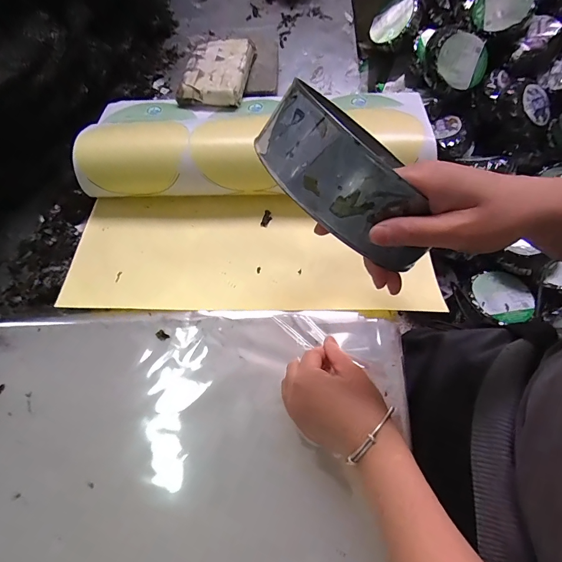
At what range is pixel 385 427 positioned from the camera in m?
0.315

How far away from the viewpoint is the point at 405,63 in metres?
1.201

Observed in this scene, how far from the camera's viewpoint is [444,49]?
103.0cm

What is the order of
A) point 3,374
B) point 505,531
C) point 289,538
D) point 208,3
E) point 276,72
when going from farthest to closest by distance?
point 208,3
point 276,72
point 3,374
point 289,538
point 505,531

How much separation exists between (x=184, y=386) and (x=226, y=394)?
50 mm

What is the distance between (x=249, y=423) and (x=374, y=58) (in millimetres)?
1307

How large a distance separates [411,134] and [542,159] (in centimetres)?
80.4

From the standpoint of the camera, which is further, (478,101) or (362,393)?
(478,101)

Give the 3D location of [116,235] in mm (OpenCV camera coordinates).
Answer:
(-233, -64, 521)

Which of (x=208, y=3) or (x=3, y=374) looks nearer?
(x=3, y=374)

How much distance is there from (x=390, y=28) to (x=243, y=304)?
3.862 feet

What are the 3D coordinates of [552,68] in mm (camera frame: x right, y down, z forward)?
(771, -604, 1044)

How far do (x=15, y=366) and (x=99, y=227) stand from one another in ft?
0.687

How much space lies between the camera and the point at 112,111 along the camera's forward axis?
58.0cm

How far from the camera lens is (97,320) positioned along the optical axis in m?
0.456

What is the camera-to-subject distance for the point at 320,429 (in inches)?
13.35

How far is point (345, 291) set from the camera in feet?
1.615

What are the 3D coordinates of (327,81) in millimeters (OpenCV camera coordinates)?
(82, -348, 640)

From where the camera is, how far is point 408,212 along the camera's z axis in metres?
0.255

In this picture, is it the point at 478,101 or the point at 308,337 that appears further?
the point at 478,101

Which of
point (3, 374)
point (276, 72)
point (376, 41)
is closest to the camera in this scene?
point (3, 374)

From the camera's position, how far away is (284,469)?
406 millimetres

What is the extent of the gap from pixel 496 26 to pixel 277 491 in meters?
1.289
